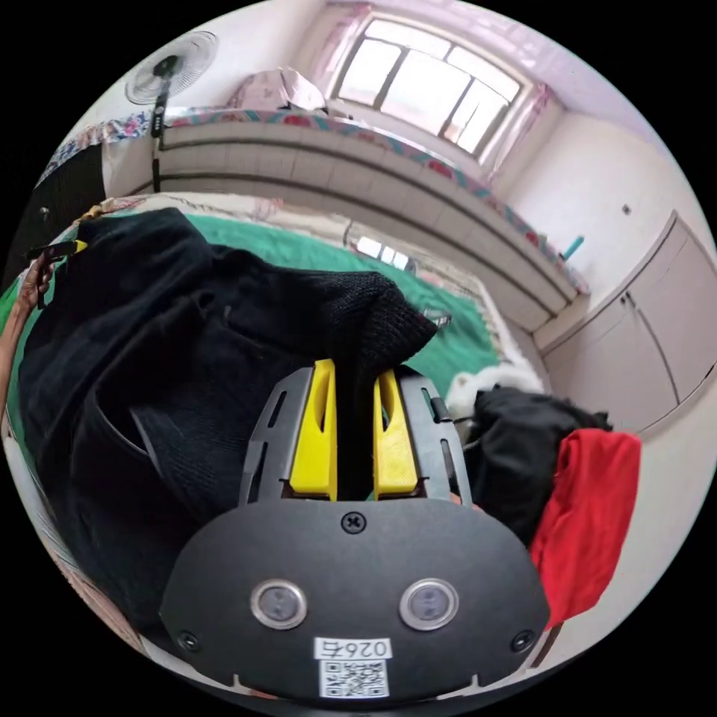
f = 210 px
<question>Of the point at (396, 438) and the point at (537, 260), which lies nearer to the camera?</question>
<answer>point at (396, 438)</answer>
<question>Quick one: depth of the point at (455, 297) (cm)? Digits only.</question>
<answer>50.0</answer>
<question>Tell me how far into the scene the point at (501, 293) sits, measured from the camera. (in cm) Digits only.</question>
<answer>131.2</answer>
